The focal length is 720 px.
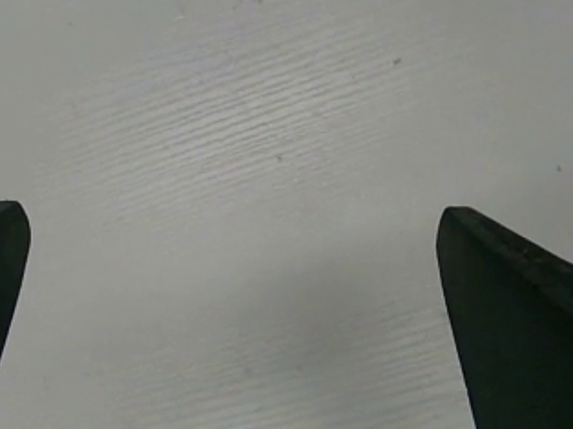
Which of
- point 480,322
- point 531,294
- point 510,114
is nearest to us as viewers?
point 531,294

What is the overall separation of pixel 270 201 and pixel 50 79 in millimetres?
129

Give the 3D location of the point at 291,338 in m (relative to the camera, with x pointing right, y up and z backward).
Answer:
(0.002, -0.059, -0.353)

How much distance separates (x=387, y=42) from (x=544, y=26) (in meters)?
0.077

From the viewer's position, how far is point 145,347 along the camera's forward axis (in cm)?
35.6

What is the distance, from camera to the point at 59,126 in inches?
13.98

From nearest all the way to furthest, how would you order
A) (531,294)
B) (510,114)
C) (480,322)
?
(531,294), (480,322), (510,114)

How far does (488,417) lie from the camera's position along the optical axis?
0.410ft

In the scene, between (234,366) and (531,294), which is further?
(234,366)

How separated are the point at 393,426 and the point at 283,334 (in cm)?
6.7

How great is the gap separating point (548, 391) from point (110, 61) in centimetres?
30.0

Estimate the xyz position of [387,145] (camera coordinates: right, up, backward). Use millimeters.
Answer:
(49, 34, -349)

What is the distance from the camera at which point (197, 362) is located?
35.6 cm

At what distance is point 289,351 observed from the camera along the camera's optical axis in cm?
35.4

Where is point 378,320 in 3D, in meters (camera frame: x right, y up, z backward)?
(0.044, -0.050, -0.351)

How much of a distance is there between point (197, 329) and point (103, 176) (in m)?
0.089

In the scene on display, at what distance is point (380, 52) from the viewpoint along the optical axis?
0.348 metres

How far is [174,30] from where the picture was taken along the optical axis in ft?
1.153

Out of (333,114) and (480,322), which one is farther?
(333,114)

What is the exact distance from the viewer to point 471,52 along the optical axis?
34.6cm

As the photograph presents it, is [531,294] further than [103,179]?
No

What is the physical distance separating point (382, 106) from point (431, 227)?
63mm

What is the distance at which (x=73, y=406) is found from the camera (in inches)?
14.12
